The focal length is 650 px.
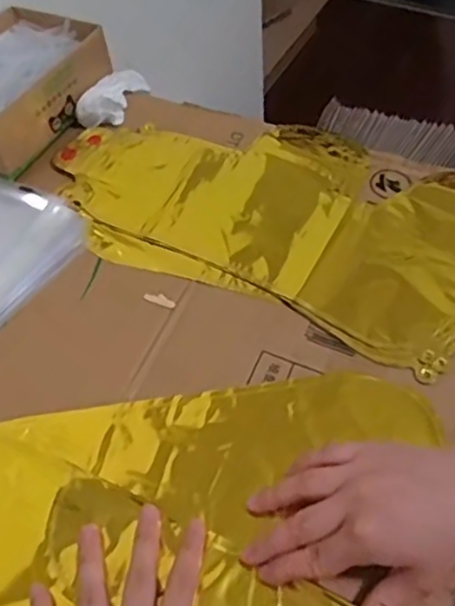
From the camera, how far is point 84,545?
0.44m

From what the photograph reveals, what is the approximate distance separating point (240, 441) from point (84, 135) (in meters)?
0.36

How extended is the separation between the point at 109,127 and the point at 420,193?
12.51 inches

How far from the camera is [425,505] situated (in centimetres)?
38.9

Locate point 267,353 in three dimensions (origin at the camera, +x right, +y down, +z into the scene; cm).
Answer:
(3.1, 3.7, 51.2)

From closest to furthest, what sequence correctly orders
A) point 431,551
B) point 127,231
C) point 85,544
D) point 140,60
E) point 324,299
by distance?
point 431,551, point 85,544, point 324,299, point 127,231, point 140,60

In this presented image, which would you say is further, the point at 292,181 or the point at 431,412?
the point at 292,181

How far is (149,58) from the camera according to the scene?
1.56 metres

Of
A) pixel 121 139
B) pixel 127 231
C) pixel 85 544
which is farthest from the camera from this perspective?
pixel 121 139

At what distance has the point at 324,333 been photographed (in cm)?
51.7

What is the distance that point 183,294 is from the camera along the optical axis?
0.54m

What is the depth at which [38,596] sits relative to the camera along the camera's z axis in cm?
42.4

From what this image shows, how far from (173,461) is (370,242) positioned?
0.25 meters

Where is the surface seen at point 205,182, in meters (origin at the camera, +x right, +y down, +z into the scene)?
(-0.021, -0.114, 0.609)

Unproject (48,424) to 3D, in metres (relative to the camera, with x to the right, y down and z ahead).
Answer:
(-0.128, 0.084, 0.485)

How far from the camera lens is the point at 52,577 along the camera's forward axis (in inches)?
16.93

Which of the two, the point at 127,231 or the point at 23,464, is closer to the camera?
the point at 23,464

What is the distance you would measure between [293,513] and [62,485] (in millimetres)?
154

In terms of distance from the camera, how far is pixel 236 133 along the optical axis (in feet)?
2.16

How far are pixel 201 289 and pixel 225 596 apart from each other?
22.3 cm

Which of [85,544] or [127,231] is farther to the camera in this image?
[127,231]

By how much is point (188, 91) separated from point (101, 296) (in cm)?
121.3

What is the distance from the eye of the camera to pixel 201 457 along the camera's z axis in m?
0.47
